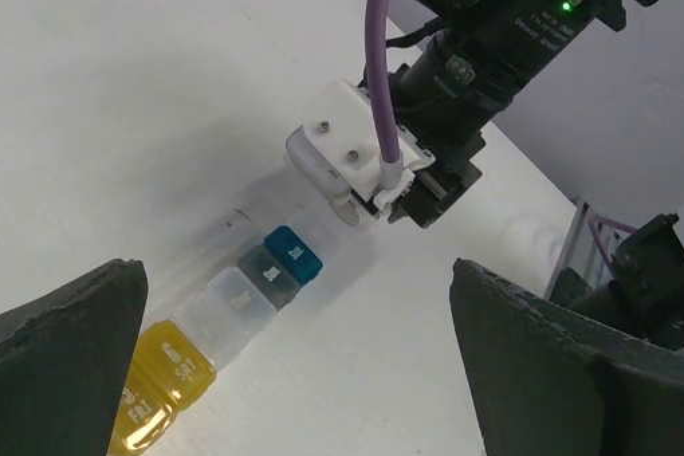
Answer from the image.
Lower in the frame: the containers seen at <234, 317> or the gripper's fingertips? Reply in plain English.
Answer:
The containers seen at <234, 317> is lower in the frame.
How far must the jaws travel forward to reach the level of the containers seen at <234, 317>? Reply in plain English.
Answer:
56mm ahead.
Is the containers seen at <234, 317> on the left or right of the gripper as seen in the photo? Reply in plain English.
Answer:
Left for the containers seen at <234, 317>.
